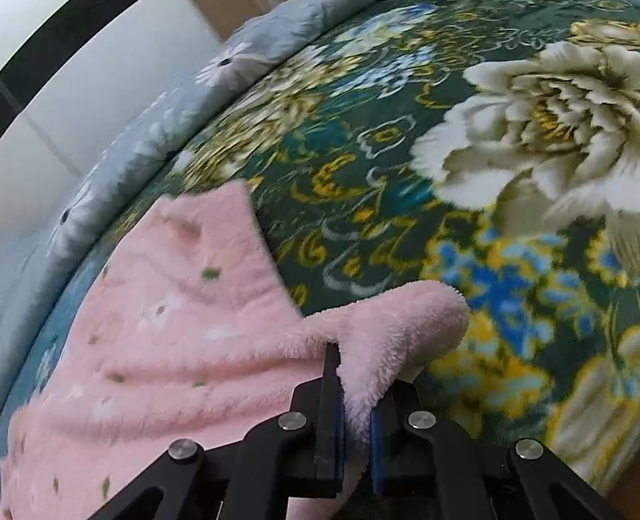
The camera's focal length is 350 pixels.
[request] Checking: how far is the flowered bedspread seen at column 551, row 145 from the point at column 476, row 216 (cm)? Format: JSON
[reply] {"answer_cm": 7.8}
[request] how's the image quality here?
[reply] a bit soft and grainy
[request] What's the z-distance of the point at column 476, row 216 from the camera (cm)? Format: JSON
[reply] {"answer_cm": 18.3}
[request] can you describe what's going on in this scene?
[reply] a black two-jaw gripper is pinching a fold of fuzzy pink cloth. the cloth is lying on dark green fabric with big cream flowers and blue and yellow details. a light blue fabric with white flowers runs along the left side, with white tile-like surfaces behind it.
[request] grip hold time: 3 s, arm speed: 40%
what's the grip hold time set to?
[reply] the grip hold time is set to 3 s.
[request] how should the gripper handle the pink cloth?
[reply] keep a gentle but firm pinch on the fold and lift it slowly so the soft fabric doesn't slip out or drag the covers along.
